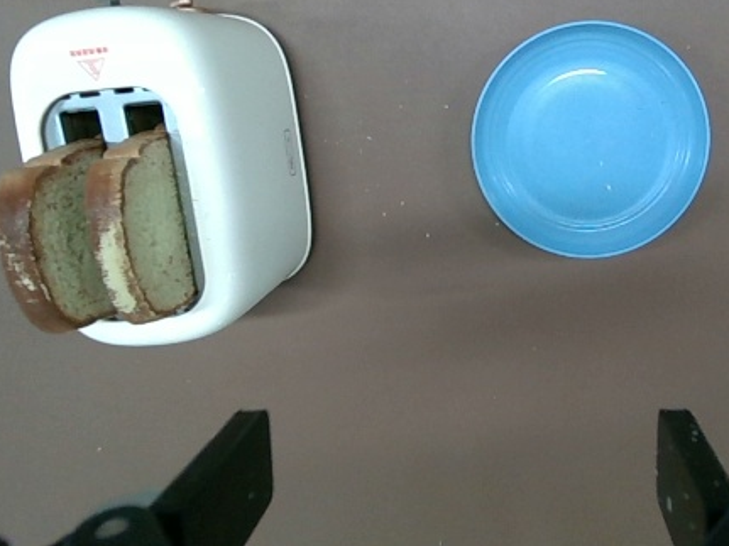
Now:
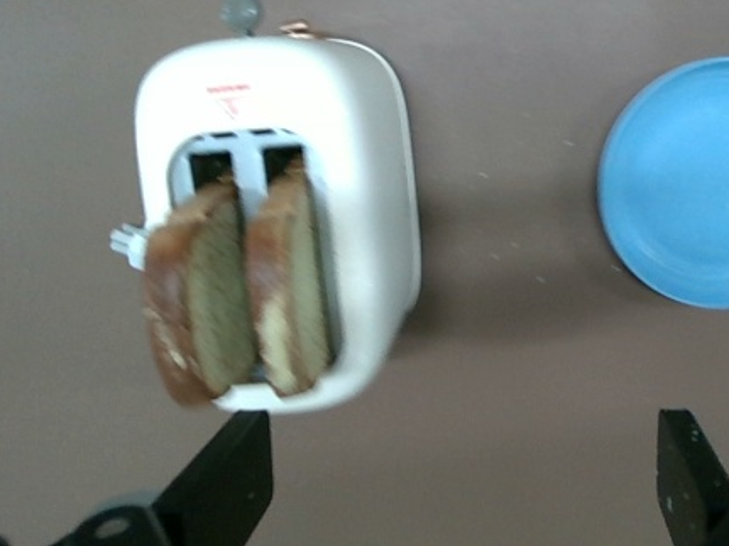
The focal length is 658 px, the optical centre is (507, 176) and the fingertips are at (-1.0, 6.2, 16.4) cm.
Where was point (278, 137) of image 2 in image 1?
[138, 95]
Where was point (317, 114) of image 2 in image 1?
[170, 73]
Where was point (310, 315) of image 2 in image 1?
[165, 251]
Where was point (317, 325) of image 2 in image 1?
[175, 262]
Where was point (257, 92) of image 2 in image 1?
[116, 54]
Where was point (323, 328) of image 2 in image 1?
[186, 266]
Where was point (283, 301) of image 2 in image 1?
[117, 231]
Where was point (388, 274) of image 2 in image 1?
[250, 219]
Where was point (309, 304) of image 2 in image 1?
[163, 242]
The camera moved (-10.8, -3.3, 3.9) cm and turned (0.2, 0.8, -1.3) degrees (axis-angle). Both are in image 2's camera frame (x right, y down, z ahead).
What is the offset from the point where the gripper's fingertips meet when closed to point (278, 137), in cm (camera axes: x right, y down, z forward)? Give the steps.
In image 1: (138, 95)
Lens distortion: small
Corrected for the turn = (138, 95) rotated by (-0.2, -0.8, 1.3) degrees = (128, 88)
Parallax in x = 128 - 278 = -150 px
Pixels from centre = 128 - 507 = -379 px
Depth = (focal length * move right - pixels from centre * move ahead) / parallax = (658 * (-10.8) - (-379) * 3.9) / (-150) = (-7106.4 - (-1478.1)) / (-150) = -5628.3 / (-150) = 37.5 cm
Right of the camera ≈ -13.2 cm
Down from the camera ≈ -2.2 cm
From the fingertips = (right, down, depth) - fingertips = (-13.2, -2.2, 37.5) - (-1.0, 6.2, 16.4) = (-12.2, -8.4, 21.1) cm
If I closed now, would that point be between the fingertips? no
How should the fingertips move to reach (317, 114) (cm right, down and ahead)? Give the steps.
In image 1: (170, 73)
Lens distortion: small
Corrected for the turn = (170, 73) rotated by (-0.2, -0.8, 1.3) degrees = (161, 67)
Parallax in x = 161 - 317 = -156 px
Pixels from centre = 161 - 507 = -346 px
Depth = (focal length * move right - pixels from centre * move ahead) / parallax = (658 * (-10.8) - (-346) * 3.9) / (-156) = (-7106.4 - (-1349.4)) / (-156) = -5757 / (-156) = 36.9 cm
Right of the camera = (x - centre x) * depth / focal length = (317 - 507) * 36.9 / 658 = -10.7 cm
Down from the camera = (y - centre y) * depth / focal length = (114 - 176) * 36.9 / 658 = -3.5 cm
From the fingertips = (right, down, depth) - fingertips = (-10.7, -3.5, 36.9) - (-1.0, 6.2, 16.4) = (-9.7, -9.7, 20.5) cm
If I closed now, would that point be between the fingertips? no
